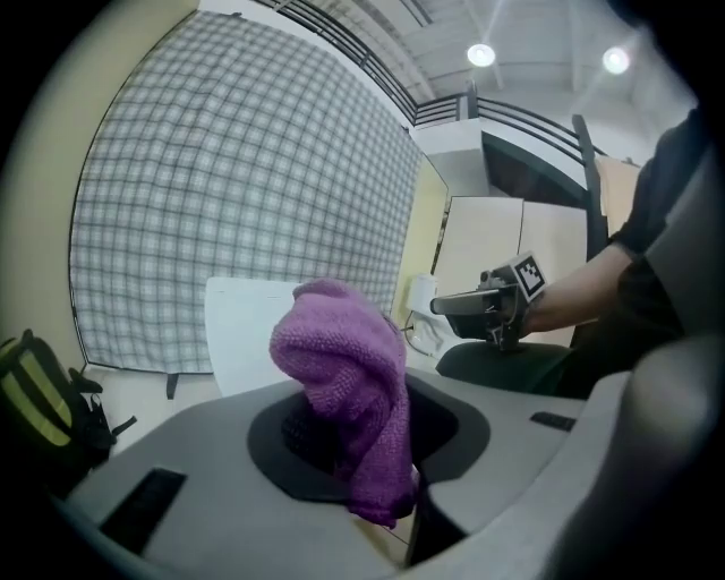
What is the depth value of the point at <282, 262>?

Seen from the camera, the point at <282, 262> lies at a depth of 0.675m.

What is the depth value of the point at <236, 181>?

Seen from the camera, the point at <236, 181> lies at a depth of 0.468m.

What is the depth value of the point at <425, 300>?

Seen from the camera, the point at <425, 300> lies at a depth of 1.470m.

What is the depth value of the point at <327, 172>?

Seen from the camera, the point at <327, 172> lies at a depth of 0.716m.

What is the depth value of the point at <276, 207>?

Seen from the camera, the point at <276, 207> lies at a depth of 0.599m.

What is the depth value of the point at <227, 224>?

Seen from the camera, the point at <227, 224> lies at a depth of 0.490m.

